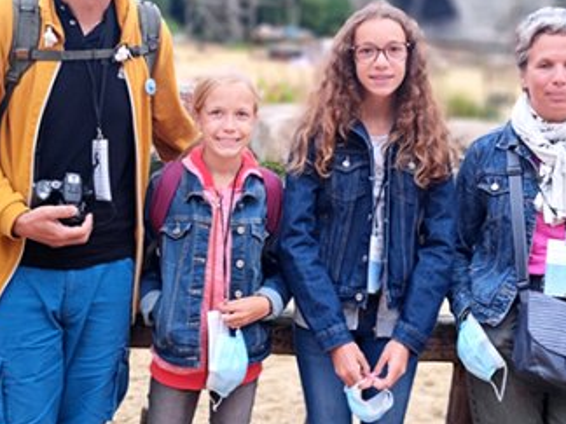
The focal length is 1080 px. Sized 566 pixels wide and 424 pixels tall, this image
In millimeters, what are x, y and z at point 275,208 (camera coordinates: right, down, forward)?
(-20, -9, 2879)

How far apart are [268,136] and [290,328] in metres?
2.36

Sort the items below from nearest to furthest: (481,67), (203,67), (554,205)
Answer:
(554,205) → (203,67) → (481,67)

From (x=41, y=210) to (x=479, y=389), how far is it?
1233mm

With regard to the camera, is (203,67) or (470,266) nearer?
(470,266)

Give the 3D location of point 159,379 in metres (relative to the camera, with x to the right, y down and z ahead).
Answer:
(-0.32, 0.43, 2.84)

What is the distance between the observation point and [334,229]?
2801 mm

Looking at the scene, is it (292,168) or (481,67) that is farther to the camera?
(481,67)

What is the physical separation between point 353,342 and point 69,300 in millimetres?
716

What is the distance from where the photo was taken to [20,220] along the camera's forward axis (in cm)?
257

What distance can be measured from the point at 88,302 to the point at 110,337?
4.8 inches

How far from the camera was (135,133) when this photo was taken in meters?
2.74

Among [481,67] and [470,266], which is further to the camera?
[481,67]

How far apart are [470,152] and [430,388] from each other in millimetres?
2612

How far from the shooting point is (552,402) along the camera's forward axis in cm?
281

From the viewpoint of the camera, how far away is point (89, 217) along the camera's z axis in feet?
8.65

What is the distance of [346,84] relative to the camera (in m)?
2.82

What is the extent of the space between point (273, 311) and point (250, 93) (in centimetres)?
57

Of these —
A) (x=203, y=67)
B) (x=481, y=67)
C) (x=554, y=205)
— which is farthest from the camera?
(x=481, y=67)

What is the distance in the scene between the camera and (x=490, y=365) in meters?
2.69

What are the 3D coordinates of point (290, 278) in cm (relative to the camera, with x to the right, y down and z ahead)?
(2, 17, 277)

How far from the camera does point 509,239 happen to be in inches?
107

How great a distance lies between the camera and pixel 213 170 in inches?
112
